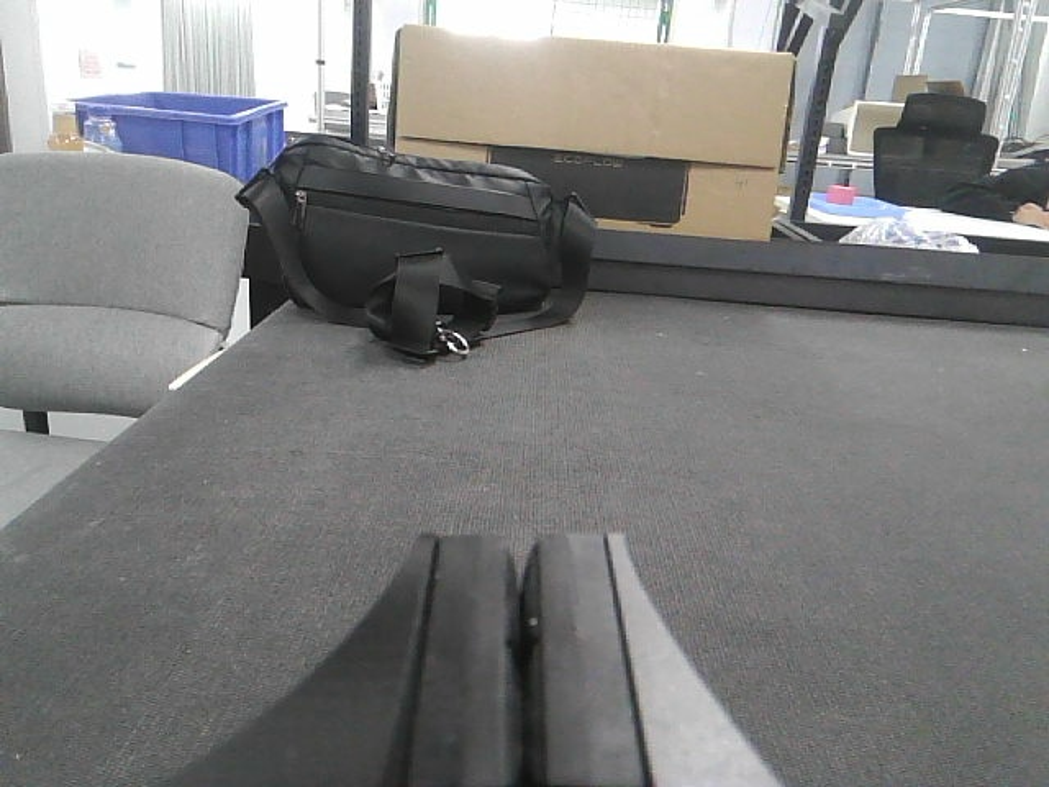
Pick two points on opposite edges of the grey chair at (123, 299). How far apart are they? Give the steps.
Actual span ≈ 39.4 cm
Edge pixels: (123, 154), (123, 415)
Span in the image = 415 − 154 = 261 px
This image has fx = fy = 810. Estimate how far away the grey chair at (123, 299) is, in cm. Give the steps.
Depth = focal length × actual span / span in the image = 810 × 39.4 / 261 = 122.3 cm
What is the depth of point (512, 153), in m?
0.953
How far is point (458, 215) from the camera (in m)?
0.823
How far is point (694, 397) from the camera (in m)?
0.657
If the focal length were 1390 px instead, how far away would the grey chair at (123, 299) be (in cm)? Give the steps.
Depth = focal length × actual span / span in the image = 1390 × 39.4 / 261 = 209.8 cm
